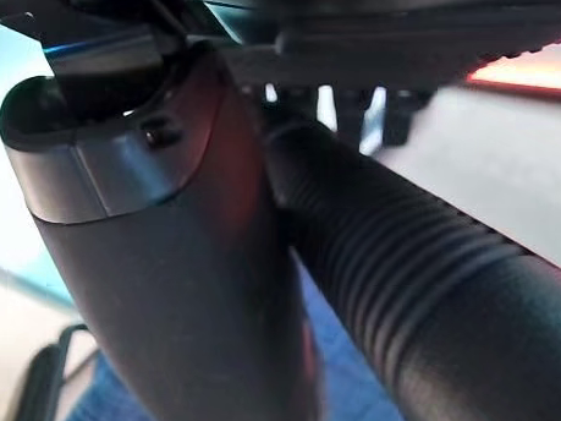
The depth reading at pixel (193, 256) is 2.6 inches.
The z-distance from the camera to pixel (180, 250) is 2.5 inches.
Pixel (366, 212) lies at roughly 2.8 inches from the camera.
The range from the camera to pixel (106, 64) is 2.3 inches.
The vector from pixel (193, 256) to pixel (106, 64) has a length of 1.3 inches.
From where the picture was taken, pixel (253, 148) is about 2.8 inches away.
